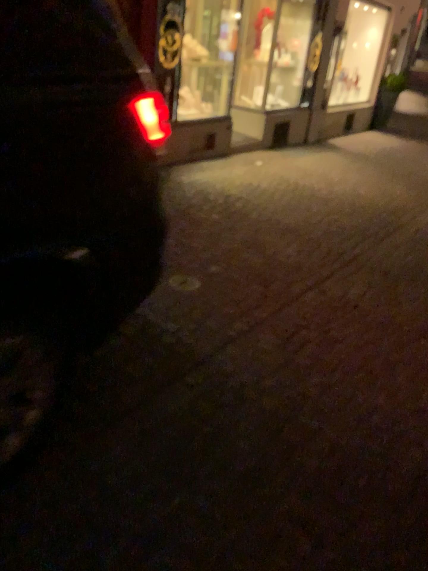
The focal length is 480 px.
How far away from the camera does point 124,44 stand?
150cm

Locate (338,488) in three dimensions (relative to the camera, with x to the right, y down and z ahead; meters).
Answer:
(0.43, 0.72, 1.66)

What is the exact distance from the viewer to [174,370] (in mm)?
2229

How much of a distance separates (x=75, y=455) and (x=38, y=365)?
397mm

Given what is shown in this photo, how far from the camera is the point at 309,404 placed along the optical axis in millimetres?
2104

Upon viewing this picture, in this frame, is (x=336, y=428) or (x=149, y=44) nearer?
(x=149, y=44)

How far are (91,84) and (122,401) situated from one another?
1.20 meters

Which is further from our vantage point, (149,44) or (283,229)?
(283,229)

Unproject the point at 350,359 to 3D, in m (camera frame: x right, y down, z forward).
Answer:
(0.71, 0.41, 2.50)

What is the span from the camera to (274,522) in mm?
1479

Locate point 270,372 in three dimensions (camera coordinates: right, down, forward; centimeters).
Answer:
(27, 45, 231)

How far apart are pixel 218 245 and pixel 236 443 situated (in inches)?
84.3

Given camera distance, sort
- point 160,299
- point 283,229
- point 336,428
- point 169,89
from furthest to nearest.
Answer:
1. point 283,229
2. point 160,299
3. point 336,428
4. point 169,89

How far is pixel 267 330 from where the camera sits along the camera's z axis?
8.87 feet

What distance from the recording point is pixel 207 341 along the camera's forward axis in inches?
98.3

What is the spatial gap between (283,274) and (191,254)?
2.22ft

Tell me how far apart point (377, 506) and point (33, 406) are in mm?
1167

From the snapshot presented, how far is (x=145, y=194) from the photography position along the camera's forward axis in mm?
1583

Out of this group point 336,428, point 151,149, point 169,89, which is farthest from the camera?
point 336,428

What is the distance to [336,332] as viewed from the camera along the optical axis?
278 cm

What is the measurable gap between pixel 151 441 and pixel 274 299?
1522 mm

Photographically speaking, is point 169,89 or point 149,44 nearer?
point 149,44

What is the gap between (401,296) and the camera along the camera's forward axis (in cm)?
335
